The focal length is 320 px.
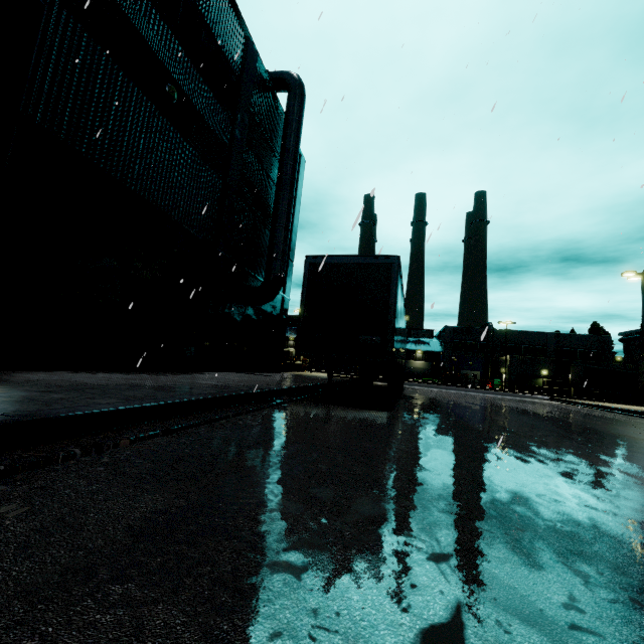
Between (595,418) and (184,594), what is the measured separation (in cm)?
1646

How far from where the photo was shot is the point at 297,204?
2186 centimetres

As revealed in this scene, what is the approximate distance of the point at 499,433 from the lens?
20.9 feet

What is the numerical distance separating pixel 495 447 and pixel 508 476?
1663mm

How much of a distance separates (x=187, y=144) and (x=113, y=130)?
3132 millimetres

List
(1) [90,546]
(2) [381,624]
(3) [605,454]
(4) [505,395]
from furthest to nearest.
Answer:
(4) [505,395] > (3) [605,454] > (1) [90,546] > (2) [381,624]

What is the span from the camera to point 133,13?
8766 millimetres

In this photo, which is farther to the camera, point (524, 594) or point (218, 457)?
point (218, 457)

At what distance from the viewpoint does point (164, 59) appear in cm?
995

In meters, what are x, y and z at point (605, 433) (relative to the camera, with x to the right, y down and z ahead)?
(7.14, 2.80, 8.12)

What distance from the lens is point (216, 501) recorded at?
2.14 metres

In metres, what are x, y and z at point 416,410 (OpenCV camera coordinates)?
(2.66, 2.49, 9.10)

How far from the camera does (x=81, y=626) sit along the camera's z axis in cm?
110

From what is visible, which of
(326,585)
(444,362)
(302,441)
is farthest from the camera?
(444,362)

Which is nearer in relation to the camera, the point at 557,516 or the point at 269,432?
the point at 557,516

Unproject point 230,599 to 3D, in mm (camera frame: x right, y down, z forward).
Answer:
(-364, 1109, 1288)

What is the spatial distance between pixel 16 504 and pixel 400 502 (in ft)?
8.00

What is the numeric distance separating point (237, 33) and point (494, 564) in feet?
61.7

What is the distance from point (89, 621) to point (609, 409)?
26087mm

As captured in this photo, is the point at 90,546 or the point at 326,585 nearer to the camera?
the point at 326,585

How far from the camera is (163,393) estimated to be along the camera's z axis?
5.17 m

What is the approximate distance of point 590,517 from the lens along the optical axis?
2504 millimetres

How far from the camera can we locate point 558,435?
6.92 meters
